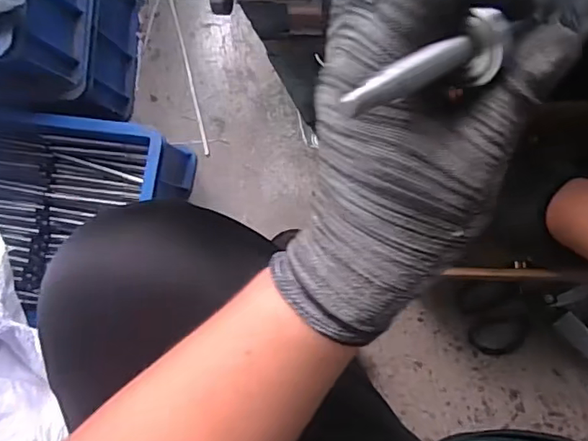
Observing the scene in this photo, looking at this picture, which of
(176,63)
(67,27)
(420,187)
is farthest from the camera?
(176,63)

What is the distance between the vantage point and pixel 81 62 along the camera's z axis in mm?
702

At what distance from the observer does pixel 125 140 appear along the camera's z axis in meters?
0.720

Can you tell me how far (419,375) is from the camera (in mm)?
765

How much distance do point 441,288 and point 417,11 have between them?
62.7cm

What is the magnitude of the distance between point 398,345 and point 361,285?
0.587m

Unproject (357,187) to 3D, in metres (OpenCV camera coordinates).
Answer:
(0.025, -0.013, 0.198)

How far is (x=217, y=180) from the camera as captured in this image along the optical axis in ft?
2.751

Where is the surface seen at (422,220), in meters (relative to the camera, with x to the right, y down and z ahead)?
(0.049, 0.000, 0.192)

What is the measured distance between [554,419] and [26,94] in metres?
0.843

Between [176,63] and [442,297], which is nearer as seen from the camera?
[442,297]

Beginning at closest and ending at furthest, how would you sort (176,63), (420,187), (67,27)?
(420,187)
(67,27)
(176,63)

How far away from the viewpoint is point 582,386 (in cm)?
71.5

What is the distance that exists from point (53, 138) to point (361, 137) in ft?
2.257

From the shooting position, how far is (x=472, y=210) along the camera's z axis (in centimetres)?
19.3

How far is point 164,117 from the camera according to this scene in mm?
835

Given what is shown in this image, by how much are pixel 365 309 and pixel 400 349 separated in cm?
58.2

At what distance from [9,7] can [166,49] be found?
321 millimetres

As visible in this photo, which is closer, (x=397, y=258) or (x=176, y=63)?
(x=397, y=258)

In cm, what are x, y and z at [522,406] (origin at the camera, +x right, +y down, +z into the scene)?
(32.2, 25.8, 73.1)

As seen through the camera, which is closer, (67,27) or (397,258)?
(397,258)

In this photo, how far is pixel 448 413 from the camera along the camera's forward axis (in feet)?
2.461

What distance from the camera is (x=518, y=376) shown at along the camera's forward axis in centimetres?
72.8
